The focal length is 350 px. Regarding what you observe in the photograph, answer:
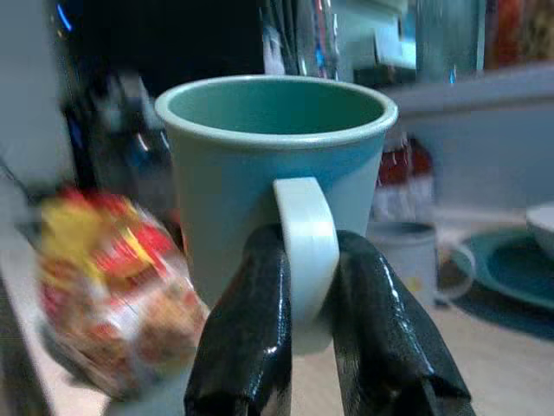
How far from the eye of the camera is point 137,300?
0.278 meters

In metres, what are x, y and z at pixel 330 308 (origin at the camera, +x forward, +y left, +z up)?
(0.081, -0.012, -0.023)

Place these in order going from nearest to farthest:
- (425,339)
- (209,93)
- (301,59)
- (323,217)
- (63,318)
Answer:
(425,339)
(323,217)
(209,93)
(63,318)
(301,59)

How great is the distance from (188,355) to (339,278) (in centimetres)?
26.7

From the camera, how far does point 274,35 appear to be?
0.728 metres

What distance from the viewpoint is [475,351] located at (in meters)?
0.284

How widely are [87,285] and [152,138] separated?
0.198 metres

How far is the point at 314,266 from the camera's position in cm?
7.8

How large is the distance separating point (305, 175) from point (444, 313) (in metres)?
0.306

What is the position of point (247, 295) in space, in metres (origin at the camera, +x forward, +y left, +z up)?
(0.065, 0.006, -0.016)

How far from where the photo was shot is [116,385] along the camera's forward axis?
0.898 ft

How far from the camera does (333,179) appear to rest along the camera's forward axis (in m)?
0.106

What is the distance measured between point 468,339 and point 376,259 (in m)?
0.285

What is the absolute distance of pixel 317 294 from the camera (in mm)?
79

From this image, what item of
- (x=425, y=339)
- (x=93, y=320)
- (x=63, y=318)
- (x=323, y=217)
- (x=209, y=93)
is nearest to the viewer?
(x=425, y=339)

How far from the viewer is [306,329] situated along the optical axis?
83 millimetres

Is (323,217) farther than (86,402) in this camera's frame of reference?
No

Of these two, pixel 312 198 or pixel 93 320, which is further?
pixel 93 320

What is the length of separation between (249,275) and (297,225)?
0.018 meters

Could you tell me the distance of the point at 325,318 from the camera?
0.270 feet

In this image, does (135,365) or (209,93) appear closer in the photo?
(209,93)

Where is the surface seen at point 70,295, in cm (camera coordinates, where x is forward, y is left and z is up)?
(29.1, 17.2, -7.2)

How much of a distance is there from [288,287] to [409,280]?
0.988 ft
